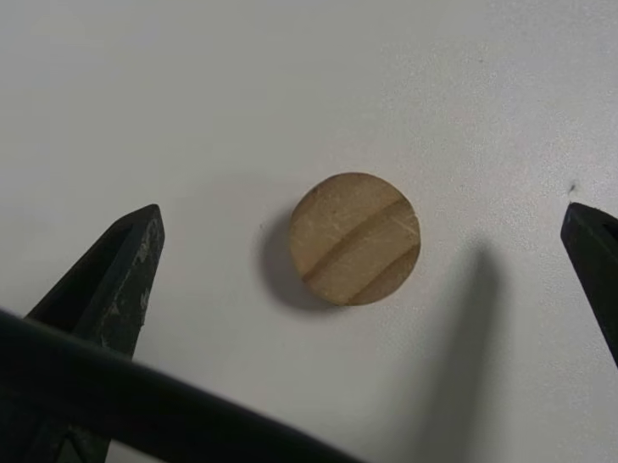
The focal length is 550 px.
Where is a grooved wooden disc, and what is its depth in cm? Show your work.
Location: (355, 238)
Opposite edges: (291, 263), (415, 214)
Size in pixels = √((415 - 291)² + (263 - 214)²) = 133 px
Real size ≈ 3.2 cm
Distance from the camera = focal length × real size / size in pixels = 550 × 3.2 / 133 = 13.2 cm
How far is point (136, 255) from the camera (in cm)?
10.1
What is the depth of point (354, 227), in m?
0.130
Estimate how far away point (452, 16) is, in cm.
15.8
